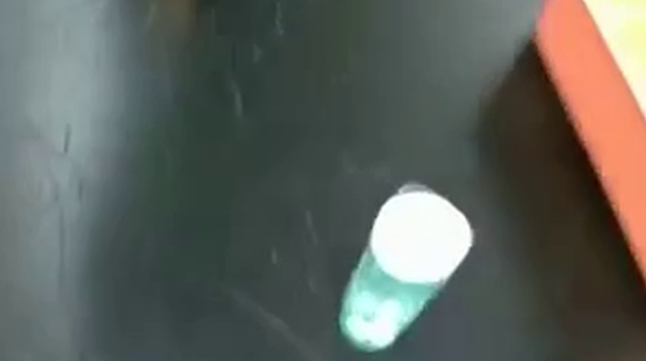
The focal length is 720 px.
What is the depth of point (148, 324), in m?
0.241
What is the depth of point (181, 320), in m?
0.244
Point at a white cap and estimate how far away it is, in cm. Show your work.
Location: (422, 236)
Endpoints: (379, 211), (458, 263)
Apparent span = sqrt((458 - 379)^2 + (263 - 211)^2) = 95 px
True span: about 2.7 cm
Depth = focal length * true span / apparent span = 720 * 2.7 / 95 = 20.5 cm
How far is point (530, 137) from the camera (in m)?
0.301
